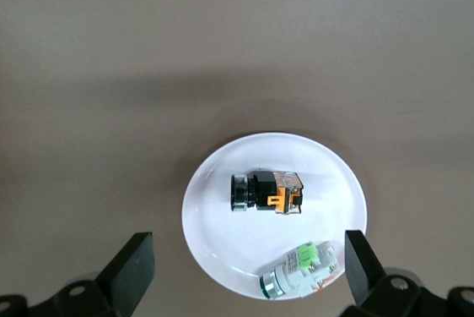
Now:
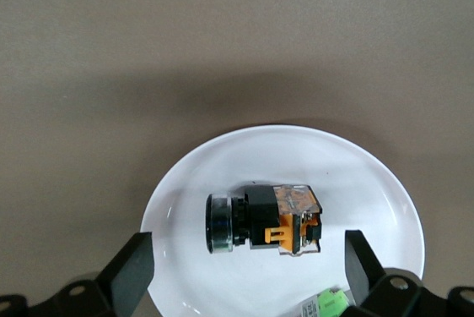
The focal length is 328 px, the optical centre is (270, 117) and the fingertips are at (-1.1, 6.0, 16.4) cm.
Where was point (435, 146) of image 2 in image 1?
[377, 151]
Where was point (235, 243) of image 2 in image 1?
[249, 205]
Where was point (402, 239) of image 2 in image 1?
[354, 211]
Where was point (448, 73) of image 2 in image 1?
[386, 105]
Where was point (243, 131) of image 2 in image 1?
[255, 135]
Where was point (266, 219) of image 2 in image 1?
[268, 190]
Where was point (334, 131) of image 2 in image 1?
[314, 138]
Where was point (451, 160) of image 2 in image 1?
[387, 161]
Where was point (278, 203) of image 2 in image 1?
[276, 181]
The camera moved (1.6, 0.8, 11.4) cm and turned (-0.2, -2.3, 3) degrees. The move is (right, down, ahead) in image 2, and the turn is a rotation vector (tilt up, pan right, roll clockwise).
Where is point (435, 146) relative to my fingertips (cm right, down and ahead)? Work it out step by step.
In image 1: (377, 151)
Lens distortion: small
Without the rotation = (377, 151) rotated by (0.2, 2.3, -3) degrees = (393, 144)
Disparity in x = 393 - 435 = -42 px
Pixels from centre = 393 - 270 = 123 px
Depth = (focal length * move right - pixels from centre * move ahead) / disparity = (328 * 1.6 - 123 * 11.4) / (-42) = (524.8 - 1402.2) / (-42) = -877.4 / (-42) = 20.9 cm
Right of the camera = (x - centre x) * depth / focal length = (435 - 270) * 20.9 / 328 = 10.5 cm
Down from the camera = (y - centre y) * depth / focal length = (146 - 117) * 20.9 / 328 = 1.8 cm
Offset = (right, down, depth) - fingertips = (10.5, 1.8, 20.9) - (-1.1, 6.0, 16.4) = (11.6, -4.2, 4.5) cm
Between the fingers? no
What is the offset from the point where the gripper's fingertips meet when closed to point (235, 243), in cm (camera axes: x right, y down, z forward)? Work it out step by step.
In image 1: (249, 205)
Lens distortion: small
Without the rotation = (249, 205) rotated by (0.2, 2.3, -3) degrees = (267, 204)
Disparity in y = 204 - 243 = -39 px
Pixels from centre = 204 - 117 = 87 px
Depth = (focal length * move down - pixels from centre * move ahead) / disparity = (328 * 0.8 - 87 * 11.4) / (-39) = (262.4 - 991.8) / (-39) = -729.4 / (-39) = 18.7 cm
Right of the camera = (x - centre x) * depth / focal length = (235 - 270) * 18.7 / 328 = -2.0 cm
Down from the camera = (y - centre y) * depth / focal length = (243 - 117) * 18.7 / 328 = 7.2 cm
Offset = (right, down, depth) - fingertips = (-2.0, 7.2, 18.7) - (-1.1, 6.0, 16.4) = (-0.9, 1.2, 2.3) cm
Between the fingers? no
